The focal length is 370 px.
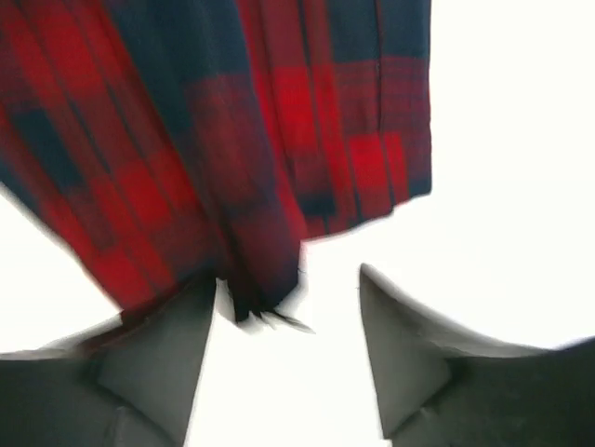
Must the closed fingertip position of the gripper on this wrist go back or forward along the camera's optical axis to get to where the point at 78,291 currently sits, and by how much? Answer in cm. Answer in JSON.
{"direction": "forward", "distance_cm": 7.2}

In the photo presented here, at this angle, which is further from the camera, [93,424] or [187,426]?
[187,426]

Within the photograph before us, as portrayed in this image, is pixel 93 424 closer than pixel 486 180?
Yes

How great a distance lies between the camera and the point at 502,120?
275mm

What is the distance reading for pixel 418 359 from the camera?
0.219 ft

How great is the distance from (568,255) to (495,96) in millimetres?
183

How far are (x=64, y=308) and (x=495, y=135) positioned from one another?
0.321 metres

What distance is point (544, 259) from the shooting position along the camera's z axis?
0.334m

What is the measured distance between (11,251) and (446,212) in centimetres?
28.8

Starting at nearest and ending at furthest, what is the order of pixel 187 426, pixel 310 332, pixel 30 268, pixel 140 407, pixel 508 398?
pixel 508 398 → pixel 140 407 → pixel 187 426 → pixel 30 268 → pixel 310 332

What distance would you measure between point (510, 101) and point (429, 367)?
27.6 centimetres

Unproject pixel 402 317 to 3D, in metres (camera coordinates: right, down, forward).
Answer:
(0.025, 0.022, 0.089)

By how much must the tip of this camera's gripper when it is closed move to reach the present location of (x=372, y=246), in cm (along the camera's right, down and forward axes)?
(6.0, -0.3, 12.3)

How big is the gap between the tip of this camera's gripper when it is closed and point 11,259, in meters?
0.166

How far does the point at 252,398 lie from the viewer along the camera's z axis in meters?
0.287

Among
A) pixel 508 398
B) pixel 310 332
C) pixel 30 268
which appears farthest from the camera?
pixel 310 332

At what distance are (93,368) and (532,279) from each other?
377 mm

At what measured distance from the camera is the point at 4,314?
212 mm

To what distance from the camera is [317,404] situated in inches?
12.25

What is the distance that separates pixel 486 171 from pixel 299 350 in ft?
0.663

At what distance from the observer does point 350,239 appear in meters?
0.264

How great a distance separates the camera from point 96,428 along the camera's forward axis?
0.206 ft

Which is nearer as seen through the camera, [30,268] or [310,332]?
[30,268]

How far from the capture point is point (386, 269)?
0.283m

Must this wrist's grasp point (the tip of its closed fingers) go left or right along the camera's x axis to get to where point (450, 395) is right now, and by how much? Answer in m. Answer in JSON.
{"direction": "right", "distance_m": 0.028}

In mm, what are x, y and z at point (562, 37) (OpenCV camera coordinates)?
(196, -138, 269)

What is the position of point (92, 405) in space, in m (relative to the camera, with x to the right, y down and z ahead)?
(-0.033, 0.029, 0.059)
